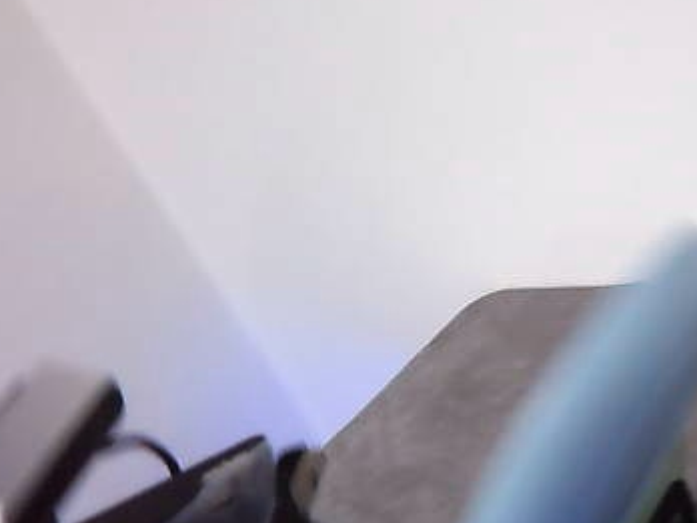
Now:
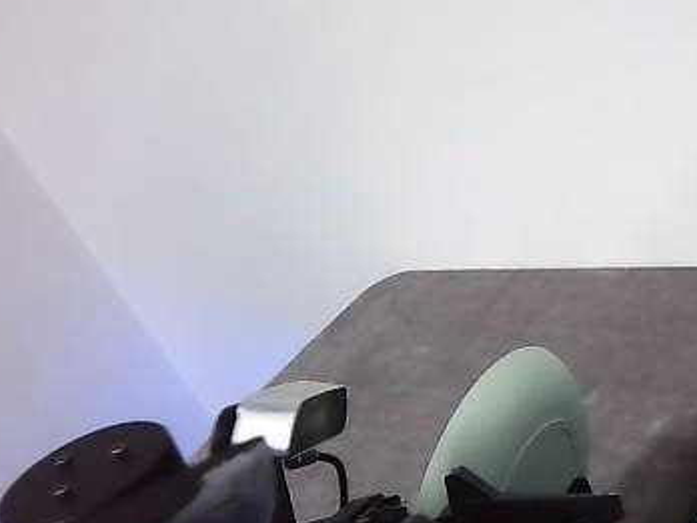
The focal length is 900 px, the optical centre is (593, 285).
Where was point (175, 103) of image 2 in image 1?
[292, 133]
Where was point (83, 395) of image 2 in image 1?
[207, 407]
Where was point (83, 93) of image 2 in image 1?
[209, 126]
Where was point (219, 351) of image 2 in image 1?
[329, 365]
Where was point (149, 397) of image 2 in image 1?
[265, 409]
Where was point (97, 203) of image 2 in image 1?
[220, 227]
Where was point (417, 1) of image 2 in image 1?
[516, 32]
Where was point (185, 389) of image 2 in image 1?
[298, 401]
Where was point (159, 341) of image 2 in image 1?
[274, 356]
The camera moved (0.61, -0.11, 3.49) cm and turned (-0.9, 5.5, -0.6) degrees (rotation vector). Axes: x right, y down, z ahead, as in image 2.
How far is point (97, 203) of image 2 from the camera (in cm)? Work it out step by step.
Same point in image 1: (220, 227)
Lens distortion: small
Without the rotation = (220, 227) rotated by (0.9, -5.5, 0.6) degrees = (114, 205)
Disparity in x = 114 − 97 = 17 px
Pixels from centre = 114 − 593 = -479 px
Depth = (focal length × move right − pixels from centre × move ahead) / disparity = (900 × 0.61 − (-479) × 3.49) / 17 = (549 − (-1671.71)) / 17 = 2220.71 / 17 = 130.6 cm
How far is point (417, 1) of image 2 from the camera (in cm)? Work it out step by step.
Same point in image 1: (516, 32)
Lens distortion: small
Without the rotation = (516, 32) rotated by (0.9, -5.5, 0.6) degrees = (430, 12)
Disparity in x = 430 − 417 = 13 px
Pixels from centre = 430 − 593 = -163 px
Depth = (focal length × move right − pixels from centre × move ahead) / disparity = (900 × 0.61 − (-163) × 3.49) / 13 = (549 − (-568.87)) / 13 = 1117.87 / 13 = 86.0 cm
